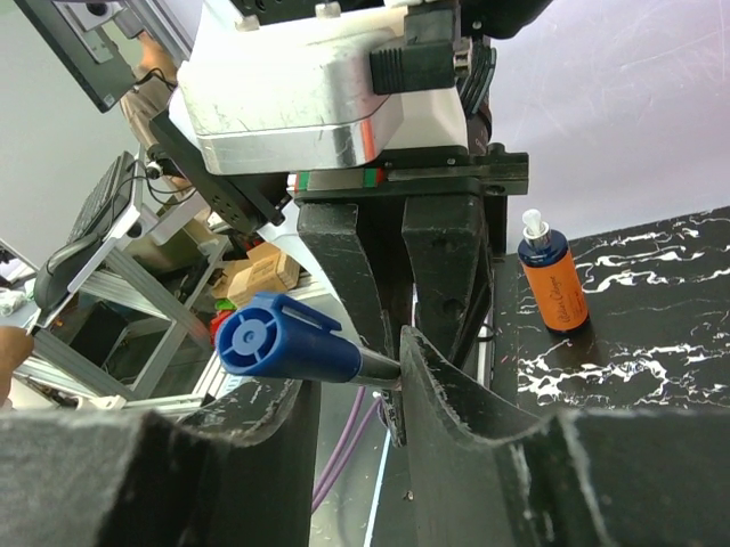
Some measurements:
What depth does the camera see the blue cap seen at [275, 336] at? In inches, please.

3.2 in

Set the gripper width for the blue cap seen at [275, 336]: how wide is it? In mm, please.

15 mm

